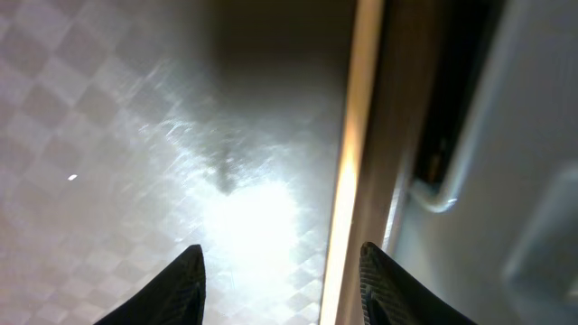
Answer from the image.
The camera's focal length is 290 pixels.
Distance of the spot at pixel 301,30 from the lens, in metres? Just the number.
0.091
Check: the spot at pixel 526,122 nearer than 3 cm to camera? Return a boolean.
false
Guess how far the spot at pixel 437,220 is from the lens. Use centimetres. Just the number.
9.0
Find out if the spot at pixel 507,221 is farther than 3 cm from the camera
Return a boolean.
true
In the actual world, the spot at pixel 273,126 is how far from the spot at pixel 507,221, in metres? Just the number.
0.072
